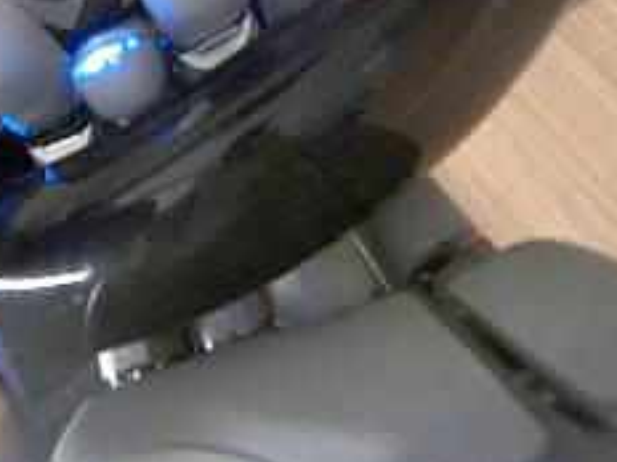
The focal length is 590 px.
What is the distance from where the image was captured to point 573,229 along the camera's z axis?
31.0cm

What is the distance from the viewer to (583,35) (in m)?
0.229

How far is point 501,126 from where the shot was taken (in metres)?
0.309

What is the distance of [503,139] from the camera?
0.315 meters

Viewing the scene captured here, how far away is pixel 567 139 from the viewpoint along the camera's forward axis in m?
0.272
